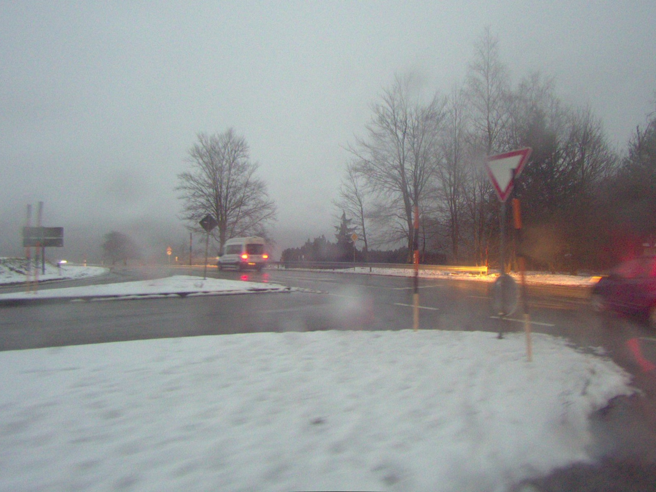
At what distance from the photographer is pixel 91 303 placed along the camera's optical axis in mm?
10707

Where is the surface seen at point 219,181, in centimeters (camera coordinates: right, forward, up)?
(-1330, 5015, 767)

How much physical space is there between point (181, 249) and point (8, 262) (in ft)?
112

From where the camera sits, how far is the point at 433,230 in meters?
29.3

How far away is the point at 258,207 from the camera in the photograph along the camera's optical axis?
149ft

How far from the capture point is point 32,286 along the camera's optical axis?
1057cm

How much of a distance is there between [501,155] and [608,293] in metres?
5.74

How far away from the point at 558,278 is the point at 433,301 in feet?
42.1

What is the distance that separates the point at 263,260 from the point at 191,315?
77.1 feet

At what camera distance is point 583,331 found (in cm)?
735

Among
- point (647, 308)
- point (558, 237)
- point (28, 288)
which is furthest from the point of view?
point (558, 237)

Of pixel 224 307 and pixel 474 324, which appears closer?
pixel 474 324

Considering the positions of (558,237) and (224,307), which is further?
(558,237)

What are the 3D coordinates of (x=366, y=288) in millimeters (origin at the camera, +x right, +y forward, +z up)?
(1453, 14992, -1505)

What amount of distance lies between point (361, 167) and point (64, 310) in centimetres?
2687

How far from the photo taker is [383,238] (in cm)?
3645

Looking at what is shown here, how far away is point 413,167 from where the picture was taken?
35.3m

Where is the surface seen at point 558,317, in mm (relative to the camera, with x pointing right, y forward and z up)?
(5104, 8769, -1516)

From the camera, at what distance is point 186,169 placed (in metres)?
47.4

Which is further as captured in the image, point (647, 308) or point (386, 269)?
point (386, 269)

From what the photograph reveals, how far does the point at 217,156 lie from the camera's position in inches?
1801

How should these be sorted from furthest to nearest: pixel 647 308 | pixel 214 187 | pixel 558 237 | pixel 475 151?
pixel 214 187 → pixel 558 237 → pixel 647 308 → pixel 475 151

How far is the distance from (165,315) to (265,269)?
78.7 feet
